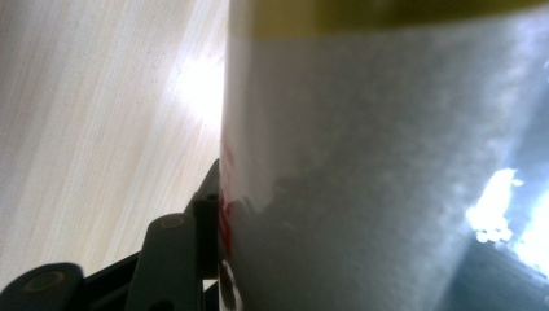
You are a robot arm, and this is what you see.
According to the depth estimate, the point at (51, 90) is 14.3 centimeters from the camera.
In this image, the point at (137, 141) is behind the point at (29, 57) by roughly 8.5 centimeters.
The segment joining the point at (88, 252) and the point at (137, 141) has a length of 8.9 centimeters.
